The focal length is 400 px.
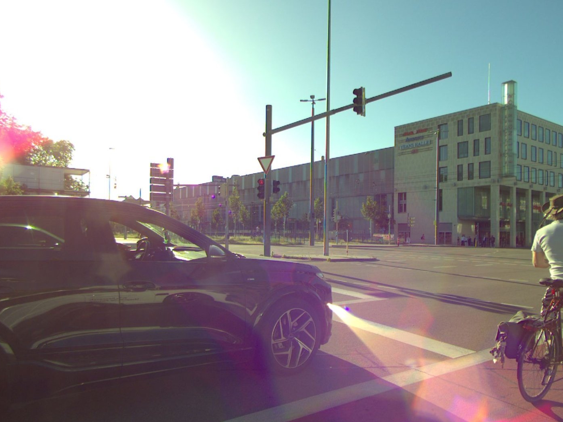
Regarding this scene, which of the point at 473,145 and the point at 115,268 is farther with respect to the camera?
the point at 473,145

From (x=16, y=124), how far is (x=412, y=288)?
2197 inches

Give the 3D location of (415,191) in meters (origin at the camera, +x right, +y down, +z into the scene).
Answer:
(23.47, -3.20, 72.69)

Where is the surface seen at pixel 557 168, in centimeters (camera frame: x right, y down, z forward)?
(4976, -735, 7683)

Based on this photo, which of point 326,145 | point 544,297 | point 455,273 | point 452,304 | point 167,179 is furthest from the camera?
point 167,179

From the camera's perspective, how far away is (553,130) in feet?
250

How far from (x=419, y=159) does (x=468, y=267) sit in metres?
60.7

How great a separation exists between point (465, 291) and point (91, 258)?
8.67 meters

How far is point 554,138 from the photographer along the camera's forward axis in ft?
251

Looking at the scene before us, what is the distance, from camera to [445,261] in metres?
18.0

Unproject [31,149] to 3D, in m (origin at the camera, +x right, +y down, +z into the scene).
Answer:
(-39.12, -9.21, 59.24)

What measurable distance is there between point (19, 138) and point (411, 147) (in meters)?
62.4

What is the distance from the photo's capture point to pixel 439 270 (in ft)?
44.5

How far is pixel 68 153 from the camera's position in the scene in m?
64.5

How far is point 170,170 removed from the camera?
107 feet

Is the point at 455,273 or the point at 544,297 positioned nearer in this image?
the point at 544,297

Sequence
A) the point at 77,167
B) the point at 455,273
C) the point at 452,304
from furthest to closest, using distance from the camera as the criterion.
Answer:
the point at 77,167 > the point at 455,273 > the point at 452,304

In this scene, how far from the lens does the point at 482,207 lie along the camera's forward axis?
222 feet

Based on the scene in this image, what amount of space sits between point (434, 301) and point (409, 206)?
6829 centimetres

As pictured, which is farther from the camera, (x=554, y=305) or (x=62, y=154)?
(x=62, y=154)

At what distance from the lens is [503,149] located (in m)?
63.1

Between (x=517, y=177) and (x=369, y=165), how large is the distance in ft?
81.0

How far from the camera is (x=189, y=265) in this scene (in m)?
3.18
